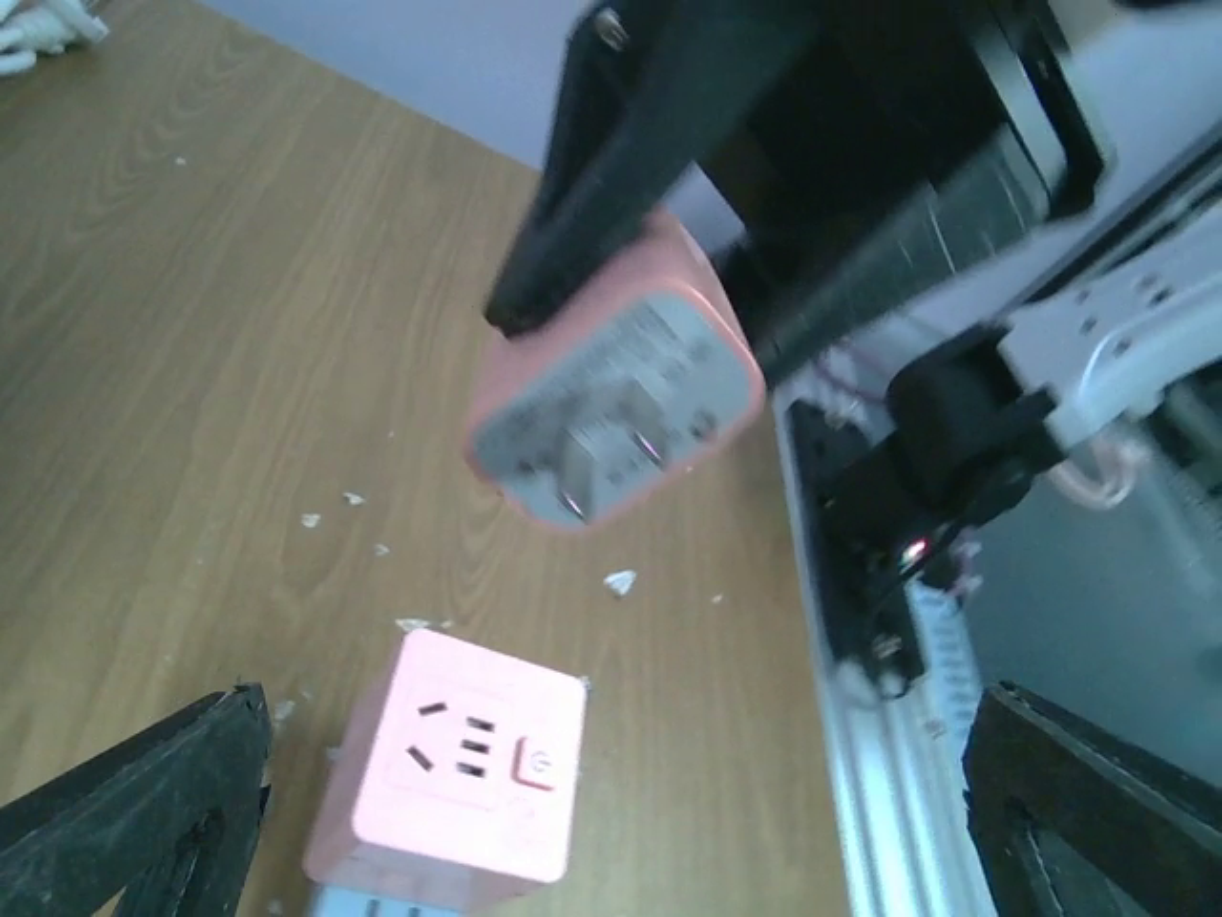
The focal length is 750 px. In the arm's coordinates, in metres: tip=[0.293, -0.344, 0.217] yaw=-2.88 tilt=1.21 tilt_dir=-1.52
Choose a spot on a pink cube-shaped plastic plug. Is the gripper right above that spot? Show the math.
Pink cube-shaped plastic plug: at (451, 791)
Where the gripper would land: below the picture
Gap right in the picture ≈ 0.015 m
Gap up in the picture ≈ 0.027 m
Picture right, in the arm's axes = (cos(yaw), sin(yaw)) = (cos(-2.88), sin(-2.88)) = (-0.966, -0.259)
Picture up, in the arm's axes = (-sin(yaw), cos(yaw)) = (0.259, -0.966)
Move = gap right · picture right + gap up · picture up = 0.015 · (-0.966, -0.259) + 0.027 · (0.259, -0.966) = (-0.007, -0.030) m
Goal = tip + move = (0.293, -0.344) + (-0.007, -0.030) = (0.286, -0.374) m
Length of the move = √((-0.007)² + (-0.030)²) = 0.031 m
Lined up (within 0.02 m)? 0.031 ≥ 0.02, so no
